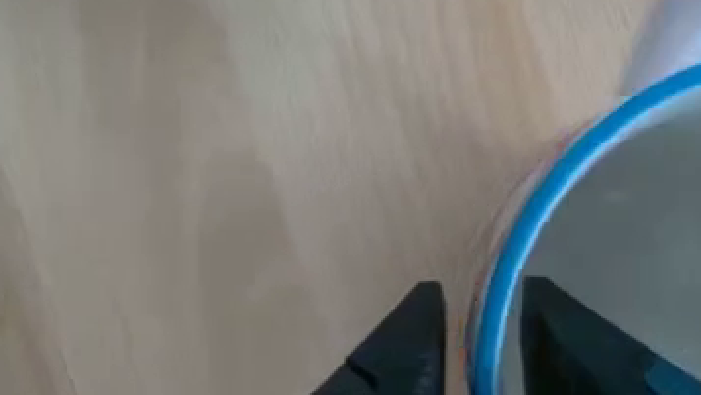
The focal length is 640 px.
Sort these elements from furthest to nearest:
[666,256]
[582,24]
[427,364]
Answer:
[582,24] > [666,256] > [427,364]

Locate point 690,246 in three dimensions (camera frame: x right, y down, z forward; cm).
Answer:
(7.5, 1.1, 13.3)

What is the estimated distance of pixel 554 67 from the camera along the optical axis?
0.180 meters

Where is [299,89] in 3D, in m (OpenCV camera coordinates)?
(-0.014, -0.031, 0.184)

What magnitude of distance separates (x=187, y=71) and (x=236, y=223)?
4.5 cm

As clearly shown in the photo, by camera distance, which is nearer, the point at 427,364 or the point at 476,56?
the point at 427,364

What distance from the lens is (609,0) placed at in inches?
7.04

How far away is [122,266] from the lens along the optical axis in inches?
7.32

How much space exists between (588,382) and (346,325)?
0.384ft

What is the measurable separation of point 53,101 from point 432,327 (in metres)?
0.145

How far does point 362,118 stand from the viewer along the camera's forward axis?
18.3 centimetres

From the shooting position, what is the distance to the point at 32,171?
0.188 m

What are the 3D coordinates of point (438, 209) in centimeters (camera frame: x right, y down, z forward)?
(2.6, 0.3, 18.1)

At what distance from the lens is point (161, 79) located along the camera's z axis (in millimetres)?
186

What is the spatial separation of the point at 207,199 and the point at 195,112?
0.024m

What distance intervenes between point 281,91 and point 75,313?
0.084 meters

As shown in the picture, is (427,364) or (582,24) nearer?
(427,364)

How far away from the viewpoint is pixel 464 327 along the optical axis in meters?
0.177

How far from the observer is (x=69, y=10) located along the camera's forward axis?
0.614 ft

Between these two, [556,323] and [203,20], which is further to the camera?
[203,20]

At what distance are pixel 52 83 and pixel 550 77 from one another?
141 millimetres

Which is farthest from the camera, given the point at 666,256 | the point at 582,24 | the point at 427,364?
the point at 582,24

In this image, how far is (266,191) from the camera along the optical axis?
18.4 centimetres
